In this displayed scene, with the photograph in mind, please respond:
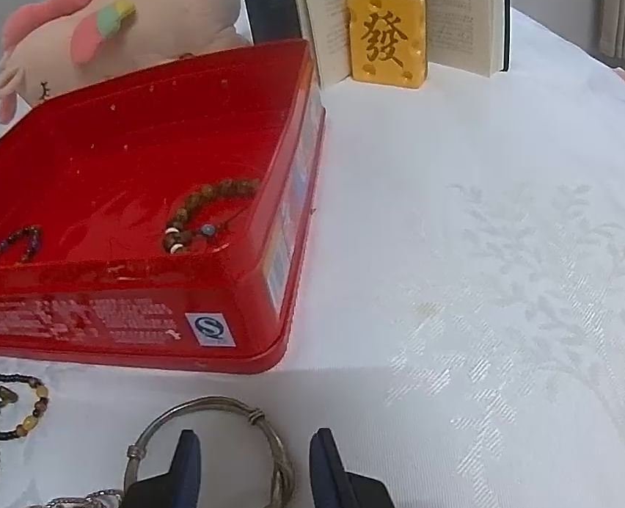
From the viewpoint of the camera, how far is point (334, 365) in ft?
0.589

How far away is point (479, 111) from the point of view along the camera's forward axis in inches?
13.24

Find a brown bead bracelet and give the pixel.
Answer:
[210, 212]

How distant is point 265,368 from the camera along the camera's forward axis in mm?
180

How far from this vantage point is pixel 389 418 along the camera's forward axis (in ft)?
0.522

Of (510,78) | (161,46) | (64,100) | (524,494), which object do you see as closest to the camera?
(524,494)

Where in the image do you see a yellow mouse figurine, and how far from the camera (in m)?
[387, 17], 0.356 m

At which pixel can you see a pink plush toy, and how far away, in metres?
[123, 31], 0.403 metres

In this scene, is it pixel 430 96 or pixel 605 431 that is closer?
pixel 605 431

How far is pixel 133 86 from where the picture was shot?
1.084ft

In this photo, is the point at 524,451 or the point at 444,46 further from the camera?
the point at 444,46

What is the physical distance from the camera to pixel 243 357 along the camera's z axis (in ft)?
0.571

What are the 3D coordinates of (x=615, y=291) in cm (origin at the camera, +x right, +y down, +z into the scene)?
(15.2, 1.1, 18.8)

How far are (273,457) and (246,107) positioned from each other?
0.884 feet

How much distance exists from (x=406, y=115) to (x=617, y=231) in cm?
18.2

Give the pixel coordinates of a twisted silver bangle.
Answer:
[254, 487]

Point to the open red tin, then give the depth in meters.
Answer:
[115,296], 0.156 meters

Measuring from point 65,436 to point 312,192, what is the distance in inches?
7.18

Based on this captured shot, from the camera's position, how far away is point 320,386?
6.81 inches

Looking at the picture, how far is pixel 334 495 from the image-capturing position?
0.085 metres

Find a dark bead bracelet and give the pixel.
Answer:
[16, 244]

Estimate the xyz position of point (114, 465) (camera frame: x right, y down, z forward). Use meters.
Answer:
(-0.079, 0.084, 0.155)
